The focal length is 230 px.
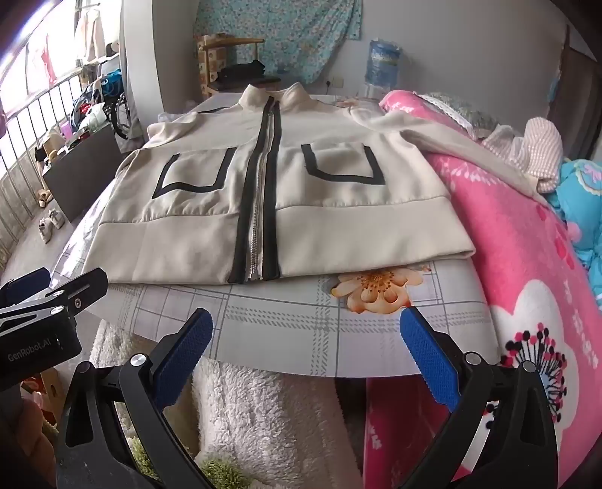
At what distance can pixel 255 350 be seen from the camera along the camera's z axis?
173 mm

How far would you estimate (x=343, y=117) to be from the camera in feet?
1.62

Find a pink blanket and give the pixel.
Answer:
(527, 263)

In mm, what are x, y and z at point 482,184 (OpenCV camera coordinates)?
(290, -103, 292)

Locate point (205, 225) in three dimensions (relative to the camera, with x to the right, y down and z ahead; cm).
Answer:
(-11.4, -2.4, 24.3)

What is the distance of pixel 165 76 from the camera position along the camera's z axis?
107.8 centimetres

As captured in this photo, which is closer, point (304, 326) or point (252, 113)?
point (304, 326)

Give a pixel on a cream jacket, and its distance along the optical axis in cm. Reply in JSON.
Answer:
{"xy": [211, 218], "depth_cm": 24.7}

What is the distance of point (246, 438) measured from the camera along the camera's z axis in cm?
13.6

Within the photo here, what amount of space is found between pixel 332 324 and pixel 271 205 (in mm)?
149

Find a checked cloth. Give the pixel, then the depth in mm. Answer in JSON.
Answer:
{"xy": [286, 331], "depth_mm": 185}

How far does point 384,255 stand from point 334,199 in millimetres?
95

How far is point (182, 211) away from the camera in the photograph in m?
0.25

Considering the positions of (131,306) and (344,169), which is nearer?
(131,306)

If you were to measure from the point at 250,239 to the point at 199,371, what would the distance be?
142mm

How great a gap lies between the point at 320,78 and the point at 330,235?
1.90 metres

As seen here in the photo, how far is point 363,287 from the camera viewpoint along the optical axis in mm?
213

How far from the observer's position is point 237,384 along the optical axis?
0.16 m

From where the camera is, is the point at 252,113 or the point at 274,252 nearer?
the point at 274,252

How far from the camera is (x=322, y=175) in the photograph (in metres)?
0.30
